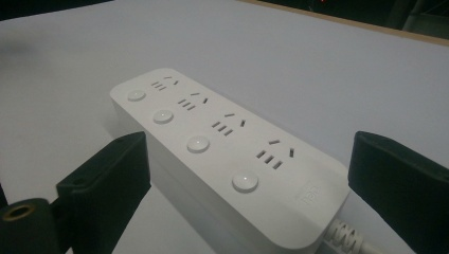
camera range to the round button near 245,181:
13 cm
